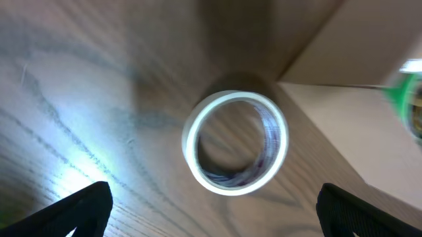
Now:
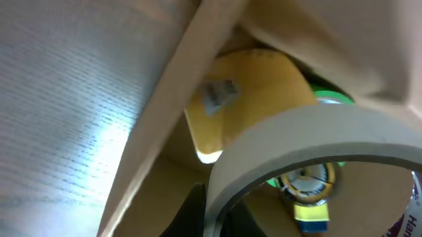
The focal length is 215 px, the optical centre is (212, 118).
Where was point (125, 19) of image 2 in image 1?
out of view
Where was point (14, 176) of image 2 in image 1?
[172, 86]
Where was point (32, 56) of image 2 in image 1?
out of view
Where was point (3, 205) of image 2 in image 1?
[144, 120]
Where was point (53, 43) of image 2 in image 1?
out of view
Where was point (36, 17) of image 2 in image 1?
out of view
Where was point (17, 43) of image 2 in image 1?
out of view
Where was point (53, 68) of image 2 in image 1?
out of view
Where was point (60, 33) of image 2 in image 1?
out of view
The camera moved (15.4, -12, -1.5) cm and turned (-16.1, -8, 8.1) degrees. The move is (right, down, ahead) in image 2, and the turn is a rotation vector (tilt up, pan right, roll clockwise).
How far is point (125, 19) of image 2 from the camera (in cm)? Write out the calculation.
Same point in image 1: out of view, so can't triangulate
Estimated depth ≈ 15.0 cm
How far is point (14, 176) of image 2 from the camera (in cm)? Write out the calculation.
Same point in image 1: (172, 86)
Lens distortion: small
With the camera's turn undone = (172, 86) rotated by (16.1, 8, -8.1) degrees = (192, 26)
Disparity in x = 192 - 14 = 178 px
Pixels from centre = 192 - 212 = -20 px
Depth = (focal length × move right - pixels from centre × move ahead) / disparity = (215 × 15.4 - (-20) × (-1.5)) / 178 = (3311 - 30) / 178 = 3281 / 178 = 18.4 cm
